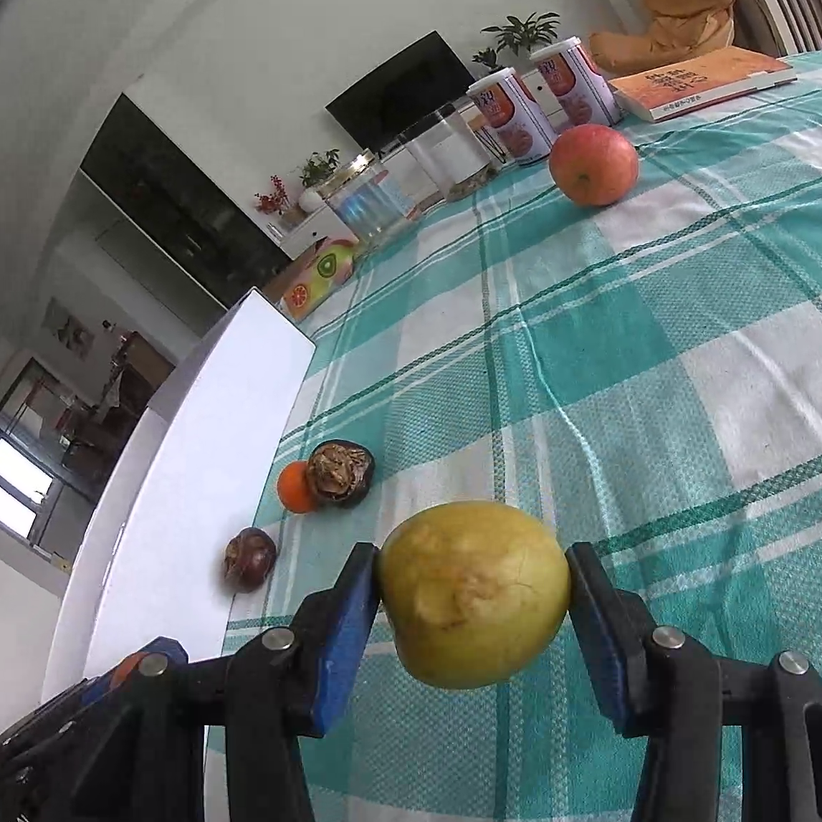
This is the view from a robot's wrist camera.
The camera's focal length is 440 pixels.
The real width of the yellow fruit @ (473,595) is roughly 0.046 meters.
